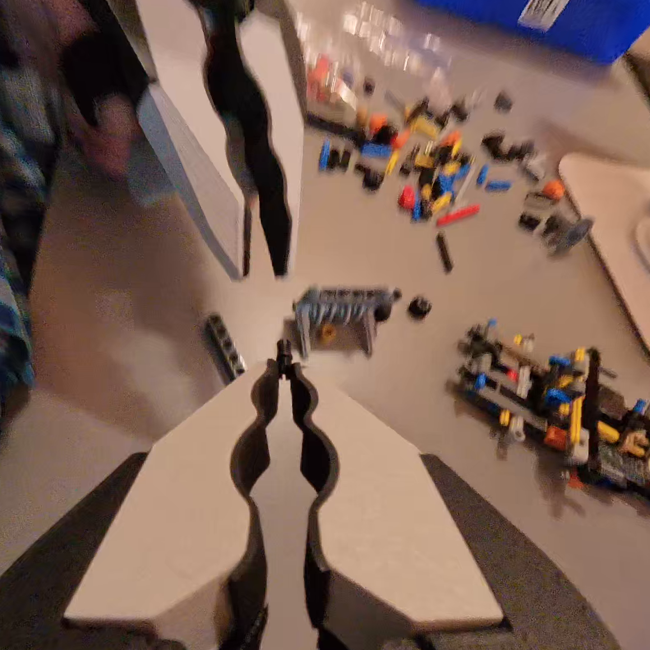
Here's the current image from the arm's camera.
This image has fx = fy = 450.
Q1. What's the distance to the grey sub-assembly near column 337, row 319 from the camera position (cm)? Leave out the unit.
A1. 26.3

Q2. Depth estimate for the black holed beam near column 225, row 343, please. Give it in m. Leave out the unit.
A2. 0.228

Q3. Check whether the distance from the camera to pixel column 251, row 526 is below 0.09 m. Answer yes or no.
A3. yes

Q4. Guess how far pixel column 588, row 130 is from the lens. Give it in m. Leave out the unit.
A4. 0.520

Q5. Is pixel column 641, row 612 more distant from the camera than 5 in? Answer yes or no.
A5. yes

